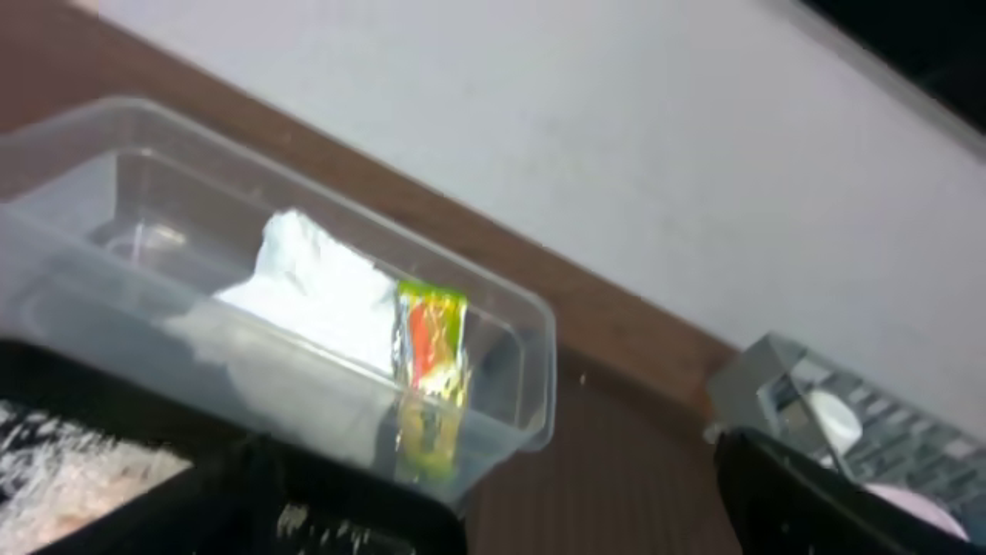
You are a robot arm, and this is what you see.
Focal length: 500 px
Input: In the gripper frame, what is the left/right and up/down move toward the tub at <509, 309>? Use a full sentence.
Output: Aligning the claw with the tub at <509, 309> in the tool frame takes 0.010 meters right and 0.115 meters down.
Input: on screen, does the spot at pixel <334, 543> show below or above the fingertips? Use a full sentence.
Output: The spot at pixel <334, 543> appears below the fingertips in the camera image.
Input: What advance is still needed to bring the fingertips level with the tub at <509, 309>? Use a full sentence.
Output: Moving straight along its axis, the tool tip reaches the level of the tub at <509, 309> after 0.259 meters.
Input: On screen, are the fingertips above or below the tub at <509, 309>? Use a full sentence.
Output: The fingertips appear below the tub at <509, 309> in the picture.
